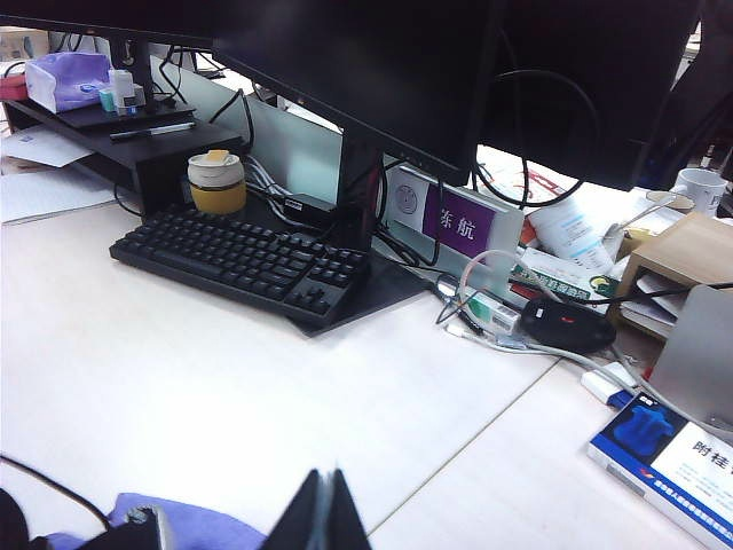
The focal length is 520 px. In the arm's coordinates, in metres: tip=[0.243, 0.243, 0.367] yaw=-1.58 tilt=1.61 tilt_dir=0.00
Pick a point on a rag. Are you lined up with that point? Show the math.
Rag: pixel (189, 528)
Where the gripper would land, going straight down: below the picture
Error right in the picture: about -0.113 m
Error up in the picture: about 0.186 m
Picture right, in the arm's axes = (cos(yaw), sin(yaw)) = (cos(-1.58), sin(-1.58)) = (-0.009, -1.000)
Picture up, in the arm's axes = (-sin(yaw), cos(yaw)) = (1.000, -0.009)
Move = error right * picture right + error up * picture up = -0.113 * (-0.009, -1.000) + 0.186 * (1.000, -0.009) = (0.187, 0.111) m
Target = tip + move = (0.243, 0.243) + (0.187, 0.111) = (0.430, 0.354) m
Length of the move = sqrt(0.187^2 + 0.111^2) = 0.217 m
Lined up (within 0.02 m)? 0.217 >= 0.02, so no
